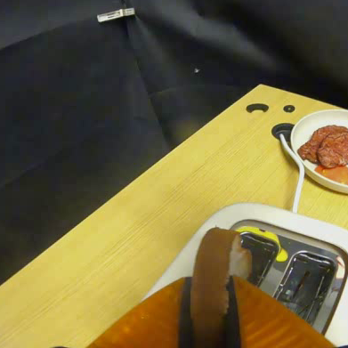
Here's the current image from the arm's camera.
**Question:** Tell me whether the white toaster near x=346, y=281 is closer to the camera than the bench near x=97, y=255.
**Answer:** yes

**Question:** Tell me whether pixel x=169, y=7 is closer to the camera than pixel x=316, y=46.
**Answer:** no

**Question:** Tell me whether pixel x=8, y=320 is closer to the camera than pixel x=100, y=167.
**Answer:** yes

**Question:** Tell me whether pixel x=20, y=326 is closer to the camera than pixel x=31, y=192.
**Answer:** yes

**Question:** Let me check the distance from the white toaster near x=346, y=281 to pixel x=20, y=326. Use cm. Reply in plain English.
**Answer:** The segment joining the white toaster near x=346, y=281 and pixel x=20, y=326 has a length of 40.1 cm.

